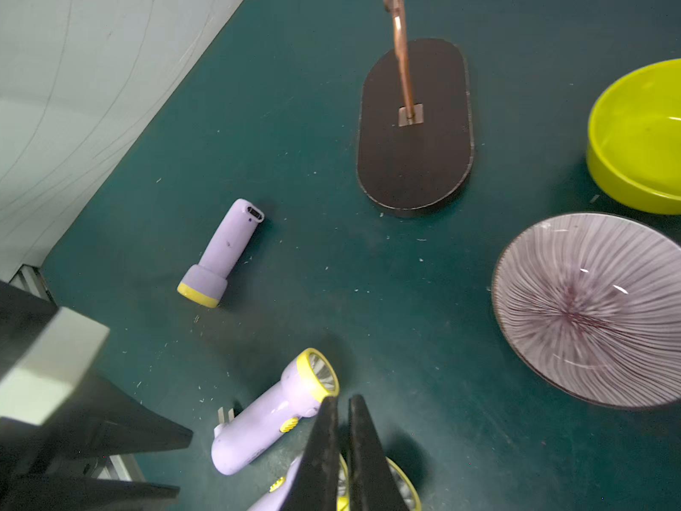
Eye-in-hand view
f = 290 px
depth of the striped bowl at [610, 309]	214 millimeters
line length the striped bowl at [610, 309] to point [328, 84]	395 millimeters
Euclidean point [239, 85]–point [171, 380]	428 millimeters
point [250, 139] distance from lens	423 millimeters
farther target (point [239, 85], point [571, 377])	point [239, 85]
point [395, 301] distance to camera	279 millimeters
point [200, 120]–point [571, 377] distance	566 millimeters
spatial distance point [395, 301] to point [250, 139]	311 millimeters
